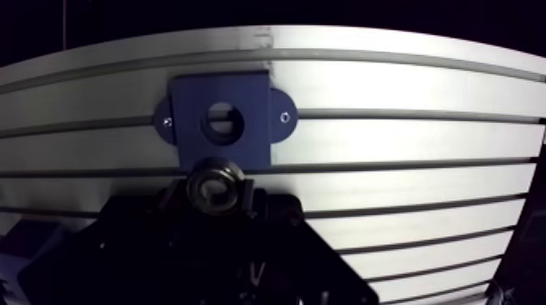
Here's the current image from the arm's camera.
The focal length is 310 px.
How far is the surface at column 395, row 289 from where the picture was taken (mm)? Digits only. 347
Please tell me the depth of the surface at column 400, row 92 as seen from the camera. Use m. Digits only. 0.250
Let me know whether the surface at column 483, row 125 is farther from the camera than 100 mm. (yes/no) Yes.
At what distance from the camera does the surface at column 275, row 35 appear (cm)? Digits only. 23.1
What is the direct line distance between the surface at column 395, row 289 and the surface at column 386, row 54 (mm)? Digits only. 281
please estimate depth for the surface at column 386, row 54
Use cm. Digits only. 24.2
